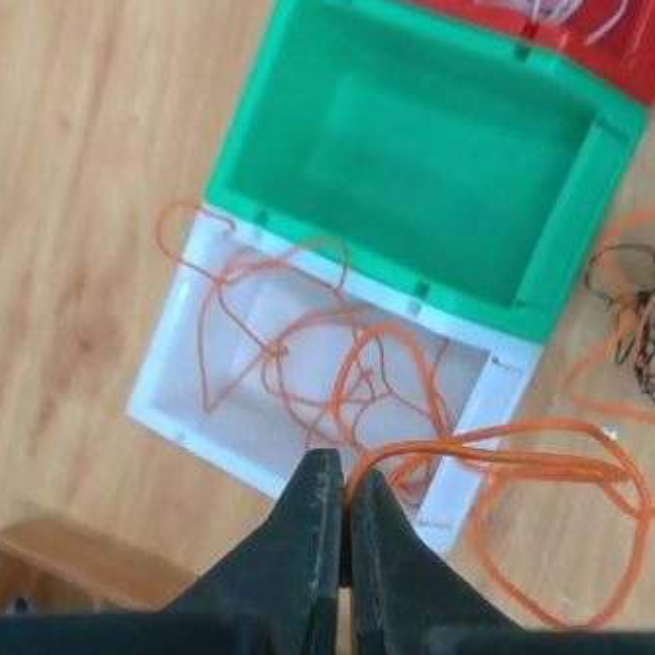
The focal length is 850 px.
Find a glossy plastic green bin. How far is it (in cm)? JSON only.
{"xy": [431, 144], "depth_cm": 46.4}
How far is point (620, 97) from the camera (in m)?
0.388
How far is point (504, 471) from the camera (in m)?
0.462
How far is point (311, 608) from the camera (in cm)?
8.2
